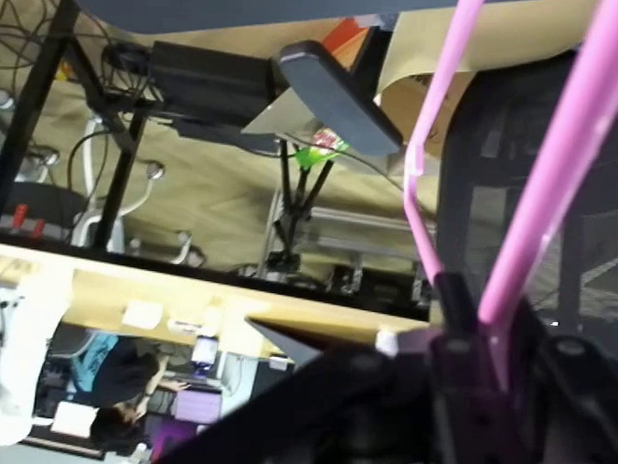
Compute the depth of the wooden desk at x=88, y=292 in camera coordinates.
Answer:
around 5.8 feet
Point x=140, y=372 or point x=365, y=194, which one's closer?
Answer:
point x=365, y=194
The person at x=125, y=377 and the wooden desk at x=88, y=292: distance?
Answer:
around 6.3 feet
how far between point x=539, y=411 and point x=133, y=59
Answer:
around 7.1 feet
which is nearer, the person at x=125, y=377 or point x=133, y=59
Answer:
point x=133, y=59
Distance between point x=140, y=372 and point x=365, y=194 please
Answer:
around 5.4 feet
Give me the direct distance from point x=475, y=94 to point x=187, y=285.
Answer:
around 2.6 feet
